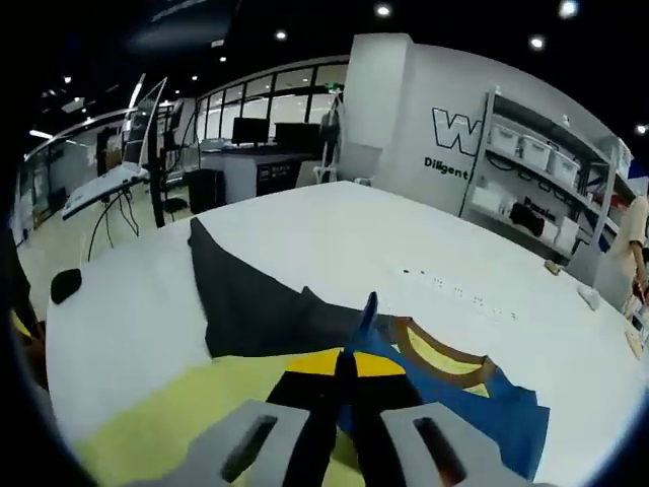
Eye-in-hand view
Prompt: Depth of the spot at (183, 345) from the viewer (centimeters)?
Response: The spot at (183, 345) lies at roughly 16.7cm from the camera.

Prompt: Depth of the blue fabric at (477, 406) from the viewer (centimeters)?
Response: The blue fabric at (477, 406) lies at roughly 13.6cm from the camera.

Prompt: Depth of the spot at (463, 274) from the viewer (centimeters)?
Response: The spot at (463, 274) lies at roughly 38.0cm from the camera.

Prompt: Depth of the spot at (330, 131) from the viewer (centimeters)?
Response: The spot at (330, 131) lies at roughly 212.0cm from the camera.

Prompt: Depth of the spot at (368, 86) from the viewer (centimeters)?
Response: The spot at (368, 86) lies at roughly 182.0cm from the camera.

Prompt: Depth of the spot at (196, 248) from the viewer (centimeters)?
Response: The spot at (196, 248) lies at roughly 30.0cm from the camera.

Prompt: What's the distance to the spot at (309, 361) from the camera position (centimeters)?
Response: The camera is separated from the spot at (309, 361) by 9.2cm.

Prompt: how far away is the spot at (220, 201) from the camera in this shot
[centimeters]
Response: The range from the camera to the spot at (220, 201) is 206.3cm.

